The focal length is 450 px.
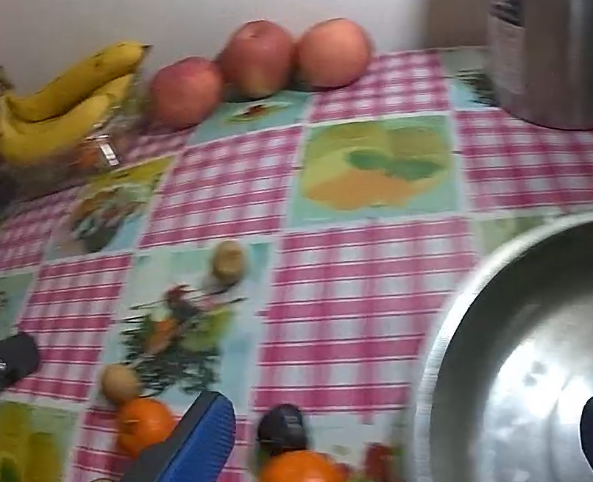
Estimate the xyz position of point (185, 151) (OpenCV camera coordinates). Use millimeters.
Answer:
(-107, -83, 414)

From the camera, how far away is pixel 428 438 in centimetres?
15.7

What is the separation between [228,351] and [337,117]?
220 millimetres

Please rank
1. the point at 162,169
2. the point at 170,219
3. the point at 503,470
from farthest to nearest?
1. the point at 162,169
2. the point at 170,219
3. the point at 503,470

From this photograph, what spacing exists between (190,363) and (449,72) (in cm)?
33.5

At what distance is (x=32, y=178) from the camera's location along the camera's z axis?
455 millimetres

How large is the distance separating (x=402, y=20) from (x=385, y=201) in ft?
0.801

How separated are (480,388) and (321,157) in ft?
0.696

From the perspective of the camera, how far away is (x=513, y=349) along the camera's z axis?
0.195 metres

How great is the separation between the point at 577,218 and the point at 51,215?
0.463 metres

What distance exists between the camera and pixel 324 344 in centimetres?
23.5

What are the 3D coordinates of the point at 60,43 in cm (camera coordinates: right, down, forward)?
(-31.7, -25.0, 48.5)

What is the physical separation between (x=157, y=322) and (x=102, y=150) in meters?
0.233

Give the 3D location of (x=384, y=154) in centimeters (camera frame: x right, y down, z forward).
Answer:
(6.3, -6.4, 32.3)

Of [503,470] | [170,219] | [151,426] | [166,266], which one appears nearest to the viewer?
[503,470]

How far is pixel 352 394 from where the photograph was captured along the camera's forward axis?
212 mm

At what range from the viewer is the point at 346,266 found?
26.6 cm

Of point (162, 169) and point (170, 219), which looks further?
point (162, 169)

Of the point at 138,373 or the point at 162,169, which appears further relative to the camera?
the point at 162,169

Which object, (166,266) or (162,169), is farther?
(162,169)

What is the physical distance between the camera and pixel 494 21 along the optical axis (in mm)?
286

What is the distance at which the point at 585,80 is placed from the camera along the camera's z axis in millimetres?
264

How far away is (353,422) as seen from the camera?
0.202 metres
